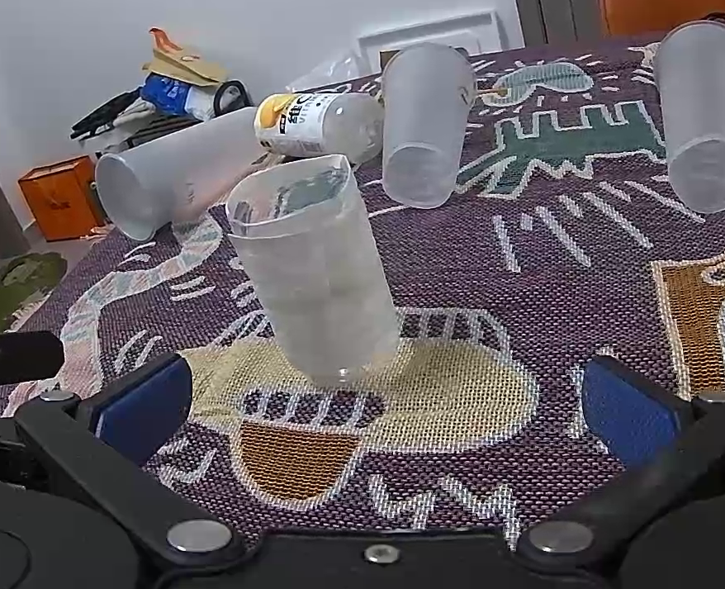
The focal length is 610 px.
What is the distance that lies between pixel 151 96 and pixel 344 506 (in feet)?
6.635

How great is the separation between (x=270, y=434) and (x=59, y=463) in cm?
23.6

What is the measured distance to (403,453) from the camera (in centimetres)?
27.1

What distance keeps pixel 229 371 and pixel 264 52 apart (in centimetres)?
188.8

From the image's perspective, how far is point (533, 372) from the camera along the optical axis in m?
0.285

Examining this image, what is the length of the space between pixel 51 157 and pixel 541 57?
8.086ft

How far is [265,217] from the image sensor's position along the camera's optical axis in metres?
0.290

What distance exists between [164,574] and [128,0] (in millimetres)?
2364

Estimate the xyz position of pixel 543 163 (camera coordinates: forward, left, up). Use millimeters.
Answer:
(441, -136, 96)

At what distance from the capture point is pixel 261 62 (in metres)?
2.027

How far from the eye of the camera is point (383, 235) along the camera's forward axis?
0.431 meters

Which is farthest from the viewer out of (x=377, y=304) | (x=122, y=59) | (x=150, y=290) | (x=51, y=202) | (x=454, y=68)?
(x=51, y=202)

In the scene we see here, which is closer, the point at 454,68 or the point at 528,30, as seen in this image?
the point at 454,68

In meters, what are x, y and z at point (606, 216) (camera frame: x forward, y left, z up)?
(0.365, -0.153, 0.047)

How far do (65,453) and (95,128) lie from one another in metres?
2.304

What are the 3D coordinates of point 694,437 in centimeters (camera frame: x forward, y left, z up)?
(7.7, -4.7, -2.2)

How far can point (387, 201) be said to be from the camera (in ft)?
1.535

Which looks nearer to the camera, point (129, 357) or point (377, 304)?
point (377, 304)

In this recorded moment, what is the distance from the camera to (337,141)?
517 millimetres

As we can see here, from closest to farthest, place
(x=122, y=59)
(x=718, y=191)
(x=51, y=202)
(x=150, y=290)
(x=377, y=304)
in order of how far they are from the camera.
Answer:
(x=377, y=304)
(x=718, y=191)
(x=150, y=290)
(x=122, y=59)
(x=51, y=202)

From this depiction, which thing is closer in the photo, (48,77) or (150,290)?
(150,290)

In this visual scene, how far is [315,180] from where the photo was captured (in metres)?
0.301

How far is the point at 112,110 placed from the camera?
82.27 inches
